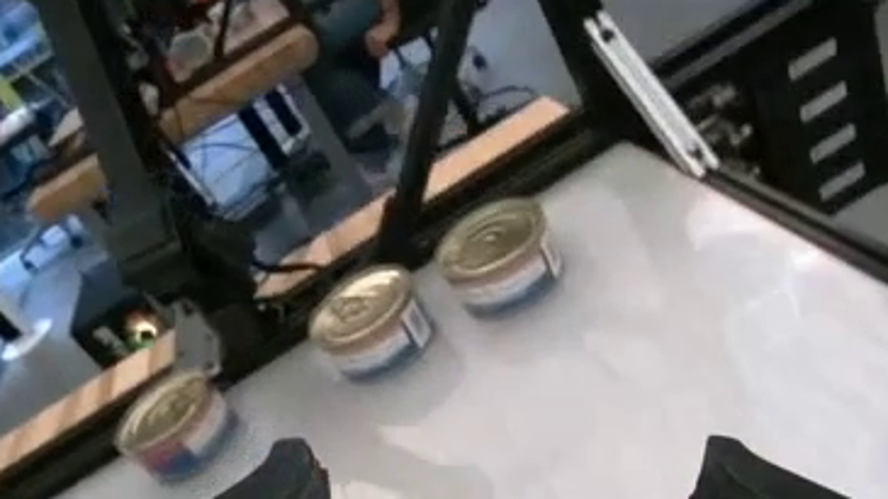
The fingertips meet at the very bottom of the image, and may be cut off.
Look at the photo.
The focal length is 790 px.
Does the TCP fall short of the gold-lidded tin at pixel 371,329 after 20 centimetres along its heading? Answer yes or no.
yes
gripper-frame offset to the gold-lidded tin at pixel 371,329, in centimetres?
The gripper should go 5.7 centimetres to the left, 12.1 centimetres down and 42.4 centimetres forward.
